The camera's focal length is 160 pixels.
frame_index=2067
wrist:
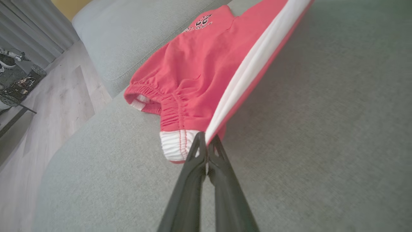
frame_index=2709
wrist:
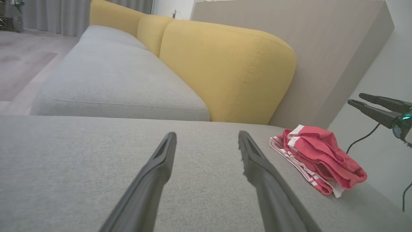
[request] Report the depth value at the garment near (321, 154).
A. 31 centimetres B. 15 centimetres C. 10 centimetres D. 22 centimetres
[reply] A
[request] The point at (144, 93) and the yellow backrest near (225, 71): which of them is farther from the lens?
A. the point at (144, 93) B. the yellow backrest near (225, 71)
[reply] B
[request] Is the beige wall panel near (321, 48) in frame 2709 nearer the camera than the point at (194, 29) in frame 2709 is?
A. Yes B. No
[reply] A
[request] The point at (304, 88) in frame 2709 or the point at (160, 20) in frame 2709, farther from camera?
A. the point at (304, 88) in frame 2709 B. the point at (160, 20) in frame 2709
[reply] B
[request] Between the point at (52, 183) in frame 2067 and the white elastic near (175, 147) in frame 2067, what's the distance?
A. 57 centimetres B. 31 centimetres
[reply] B
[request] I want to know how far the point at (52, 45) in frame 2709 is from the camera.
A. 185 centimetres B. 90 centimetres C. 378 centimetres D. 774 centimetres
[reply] A
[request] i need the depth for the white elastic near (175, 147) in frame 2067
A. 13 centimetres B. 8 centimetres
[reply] A
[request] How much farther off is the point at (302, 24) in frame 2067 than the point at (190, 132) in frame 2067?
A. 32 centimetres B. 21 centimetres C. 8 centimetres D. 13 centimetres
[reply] C
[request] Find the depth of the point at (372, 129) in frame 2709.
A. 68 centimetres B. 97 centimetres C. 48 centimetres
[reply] A
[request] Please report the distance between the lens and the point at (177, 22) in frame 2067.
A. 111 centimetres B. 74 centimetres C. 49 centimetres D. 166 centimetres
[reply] C
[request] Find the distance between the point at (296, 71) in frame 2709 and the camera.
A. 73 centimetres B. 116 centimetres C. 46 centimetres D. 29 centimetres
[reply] A
